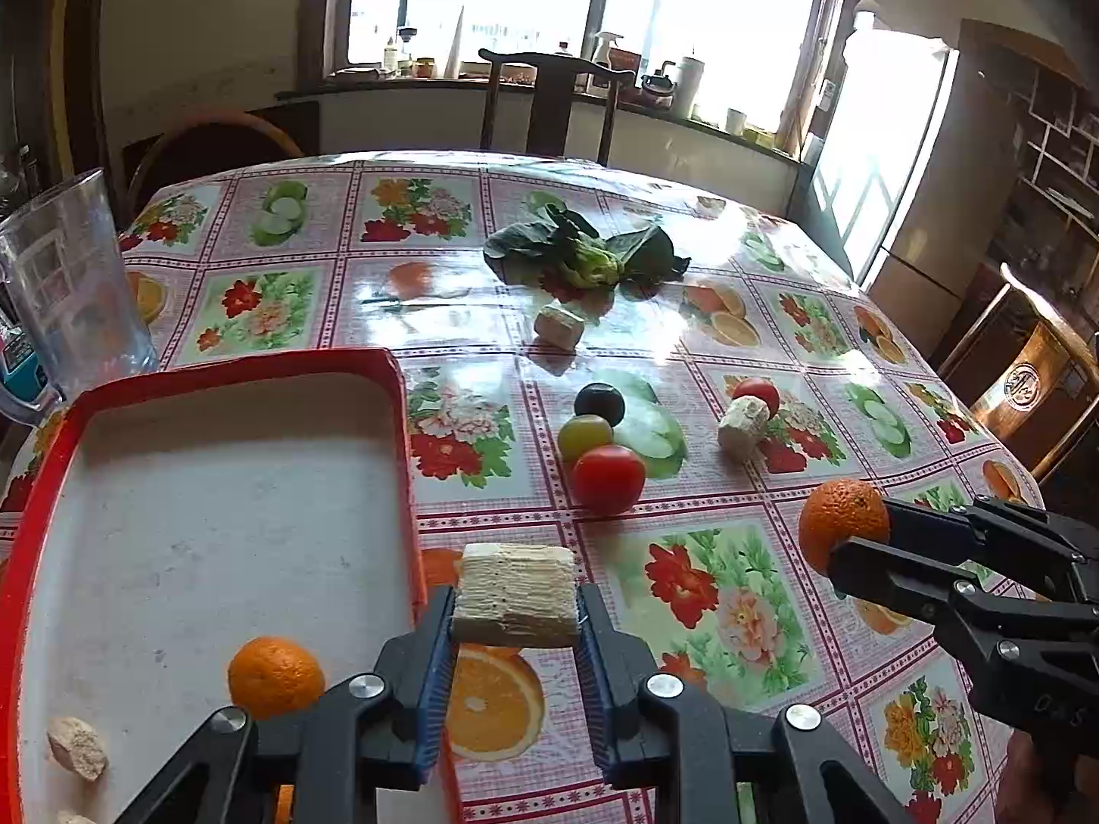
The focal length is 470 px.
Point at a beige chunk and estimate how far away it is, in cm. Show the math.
Position in the image: (518, 591)
Opposite edges: (459, 592), (575, 598)
Size in pixels = √((575 − 459)² + (598 − 592)²) = 116 px
Physical size ≈ 2.7 cm
Distance from the camera = focal length × physical size / size in pixels = 470 × 2.7 / 116 = 10.9 cm
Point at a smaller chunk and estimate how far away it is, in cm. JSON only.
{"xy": [745, 424], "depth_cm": 24.0}
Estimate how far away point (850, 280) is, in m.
0.464
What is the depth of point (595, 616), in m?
0.103
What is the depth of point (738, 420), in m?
0.242
